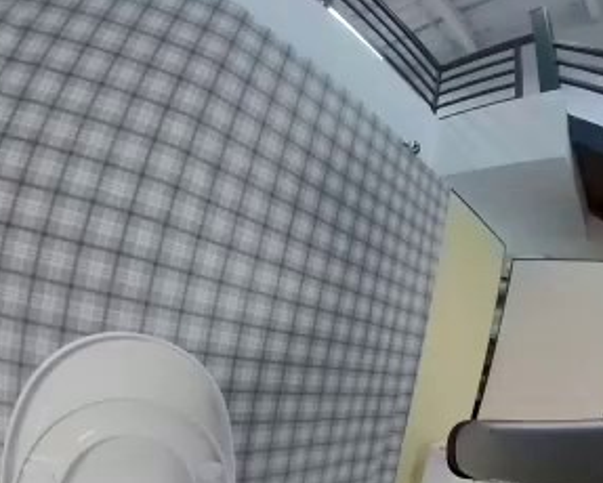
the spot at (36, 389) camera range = 34.5 cm.
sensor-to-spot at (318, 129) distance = 93.9 cm.
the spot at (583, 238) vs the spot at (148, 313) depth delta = 174.3 cm.
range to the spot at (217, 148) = 74.8 cm.
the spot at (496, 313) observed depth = 178.9 cm.
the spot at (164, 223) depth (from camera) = 66.6 cm.
